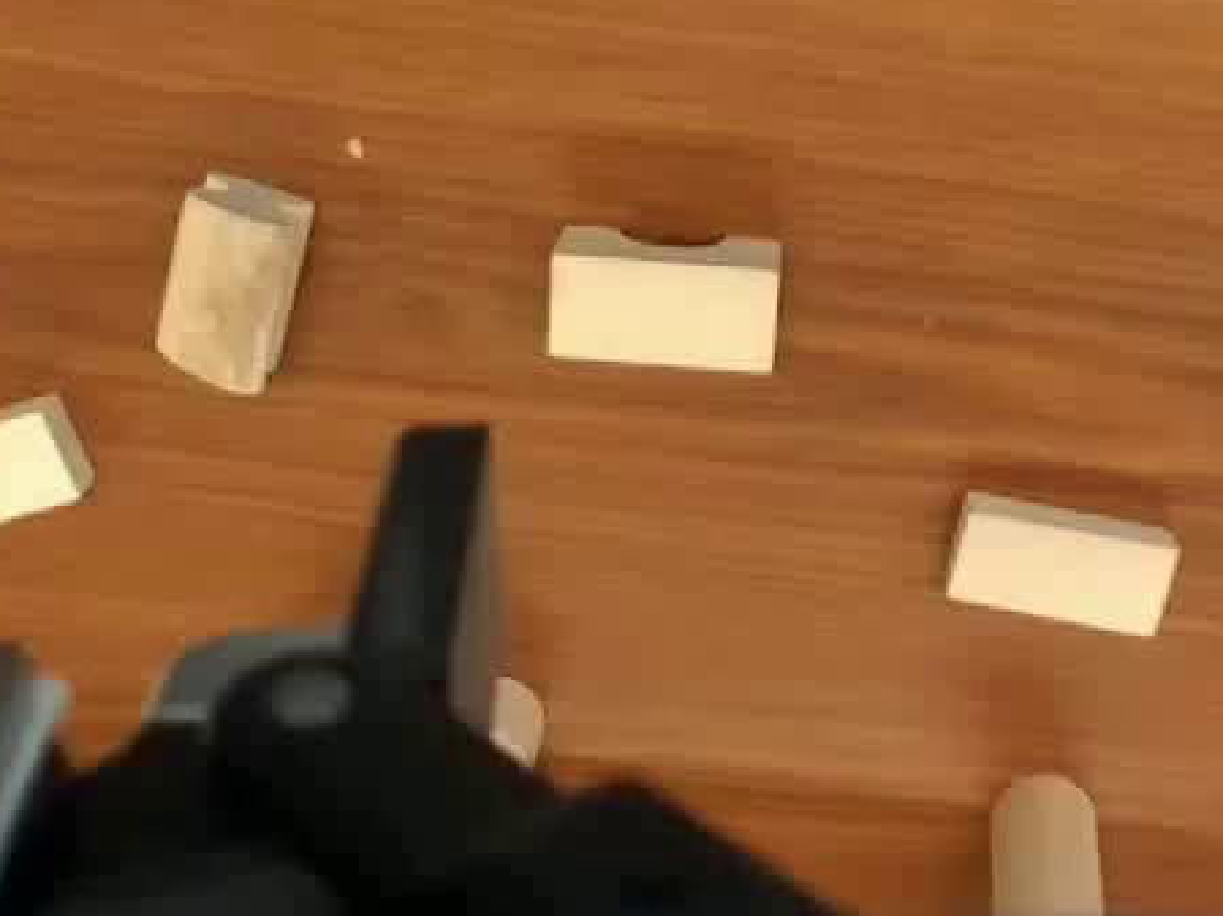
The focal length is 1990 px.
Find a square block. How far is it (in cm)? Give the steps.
Position in the image: (1050, 561)
Edge pixels: (954, 543), (1170, 587)
Apparent size = √((1170 - 954)² + (587 - 543)²) = 220 px
True size ≈ 6.2 cm
Depth = focal length × true size / apparent size = 1990 × 6.2 / 220 = 56.1 cm
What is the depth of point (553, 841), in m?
0.094
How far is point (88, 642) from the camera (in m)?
0.617
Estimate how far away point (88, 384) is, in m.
0.589
